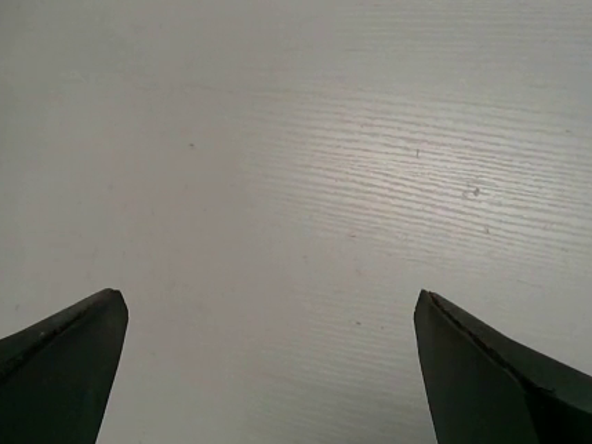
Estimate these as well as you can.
> In three-dimensional space, how far apart are the point at x=35, y=3 and the point at x=89, y=47?
approx 71 mm
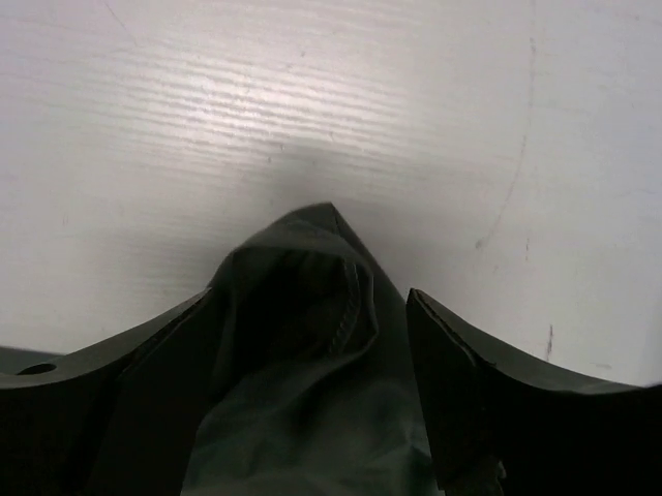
> In three-dimensional space, how far apart are the point at x=442, y=244 and the point at x=172, y=138?
approx 125 mm
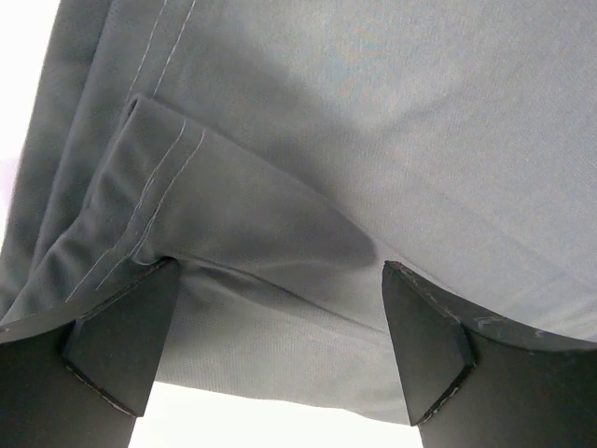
> In three-dimensional space, how far apart are the point at x=290, y=17 and the point at x=259, y=81?
approx 21 mm
